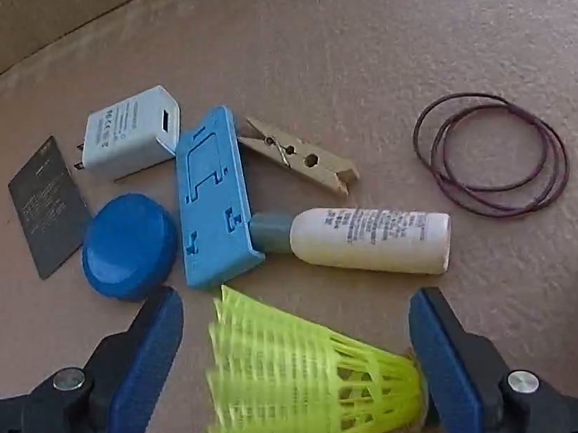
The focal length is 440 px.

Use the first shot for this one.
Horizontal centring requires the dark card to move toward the right.
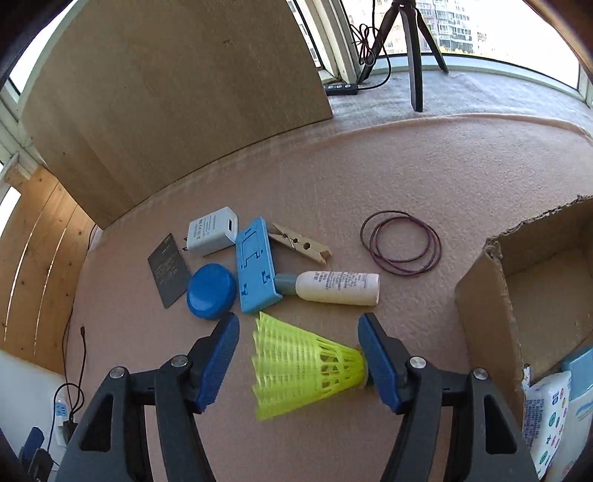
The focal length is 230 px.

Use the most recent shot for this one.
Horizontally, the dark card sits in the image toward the left.
